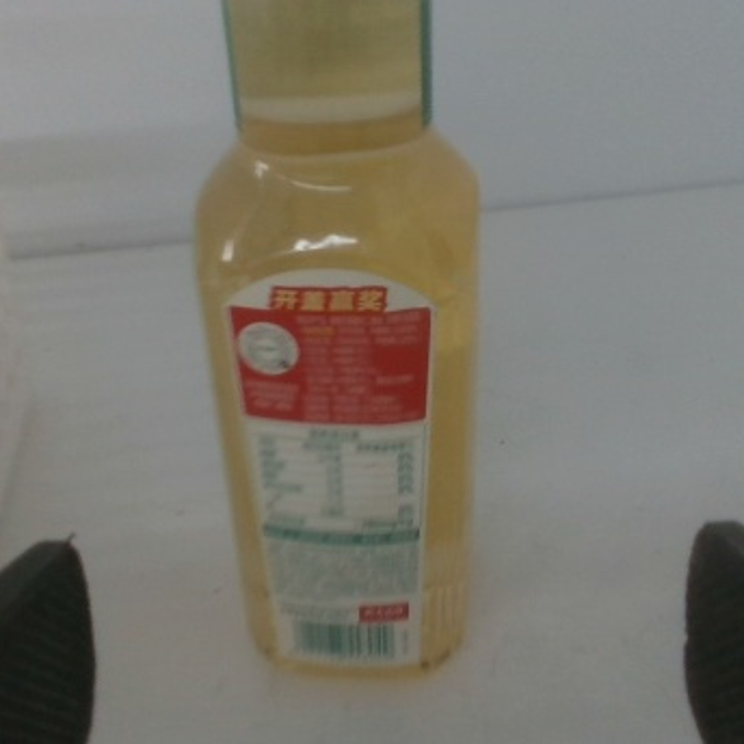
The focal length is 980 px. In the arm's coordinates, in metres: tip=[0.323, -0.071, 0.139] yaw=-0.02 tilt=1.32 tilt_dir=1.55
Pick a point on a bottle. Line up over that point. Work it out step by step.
Bottle: at (342, 377)
Going straight down, the gripper lands: below the image
Gap right in the image ≈ -0.005 m
Gap up in the image ≈ 0.079 m
Image right, in the arm's axes = (cos(yaw), sin(yaw)) = (cos(-0.02), sin(-0.02)) = (1.000, -0.020)
Image up, in the arm's axes = (-sin(yaw), cos(yaw)) = (0.020, 1.000)
Move = gap right × image right + gap up × image up = -0.005 × (1.000, -0.020) + 0.079 × (0.020, 1.000) = (-0.003, 0.079) m
Goal = tip + move = (0.323, -0.071) + (-0.003, 0.079) = (0.320, 0.008) m
Distance to move = √((-0.003)² + 0.079²) = 0.079 m
Already lined up (within 0.02 m)? 0.079 ≥ 0.02, so no
